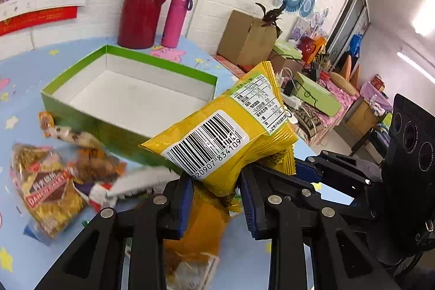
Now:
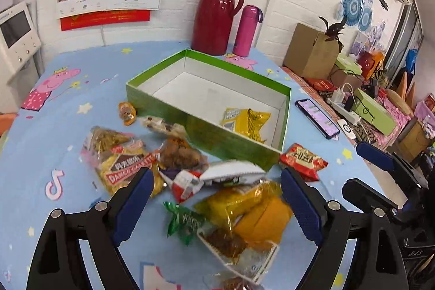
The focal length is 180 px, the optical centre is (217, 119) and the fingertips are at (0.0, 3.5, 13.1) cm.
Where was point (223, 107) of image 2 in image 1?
[144, 106]
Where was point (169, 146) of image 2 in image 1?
[81, 158]
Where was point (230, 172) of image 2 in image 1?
[141, 183]
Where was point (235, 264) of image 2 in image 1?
[171, 282]
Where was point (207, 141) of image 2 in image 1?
[124, 147]
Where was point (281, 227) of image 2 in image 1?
[216, 236]
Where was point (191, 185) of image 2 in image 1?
[107, 200]
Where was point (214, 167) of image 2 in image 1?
[125, 179]
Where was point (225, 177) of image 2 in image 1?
[136, 190]
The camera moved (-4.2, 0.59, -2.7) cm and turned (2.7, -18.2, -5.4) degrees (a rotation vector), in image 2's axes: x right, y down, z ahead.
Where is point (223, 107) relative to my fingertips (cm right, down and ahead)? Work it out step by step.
Same point in image 1: (144, 106)
Lens distortion: too large to triangulate
Estimated depth ≈ 38.5 cm
Right of the camera ≈ 1.3 cm
Down from the camera ≈ -2.4 cm
From the fingertips = (right, down, depth) - fingertips = (1.3, -2.4, 38.5) - (0.0, 3.5, 13.1) = (1.3, -5.9, 25.4) cm
Would closing now pinch that exact spot? no
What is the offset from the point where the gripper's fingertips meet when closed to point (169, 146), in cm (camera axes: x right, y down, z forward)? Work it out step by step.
Same point in image 1: (81, 158)
Lens distortion: too large to triangulate
Estimated depth ≈ 22.9 cm
Right of the camera ≈ -6.3 cm
Down from the camera ≈ 3.5 cm
From the fingertips = (right, down, depth) - fingertips = (-6.3, 3.5, 22.9) - (0.0, 3.5, 13.1) = (-6.3, 0.0, 9.8) cm
Would closing now pinch that exact spot? no
